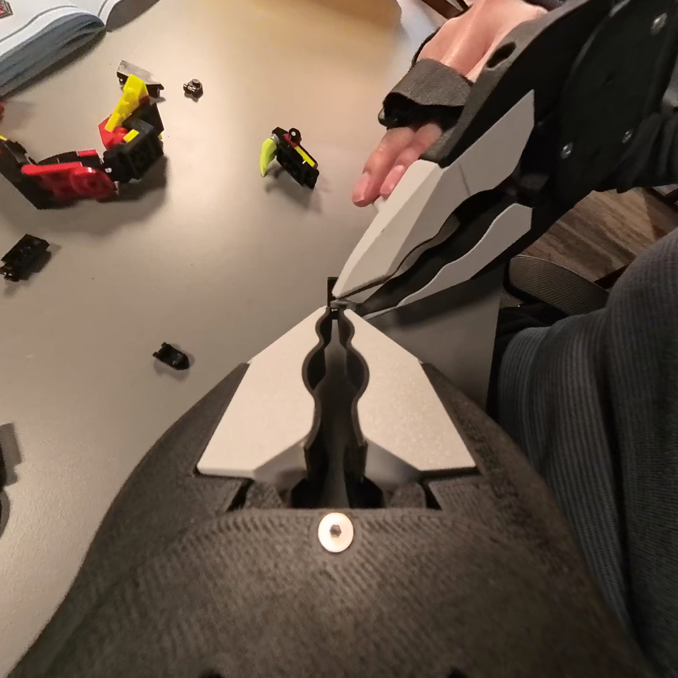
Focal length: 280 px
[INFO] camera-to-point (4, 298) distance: 12 cm
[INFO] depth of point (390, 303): 14 cm
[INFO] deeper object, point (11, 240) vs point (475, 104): point (11, 240)
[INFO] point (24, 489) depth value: 10 cm
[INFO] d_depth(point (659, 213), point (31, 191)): 211 cm
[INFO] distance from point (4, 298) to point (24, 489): 8 cm
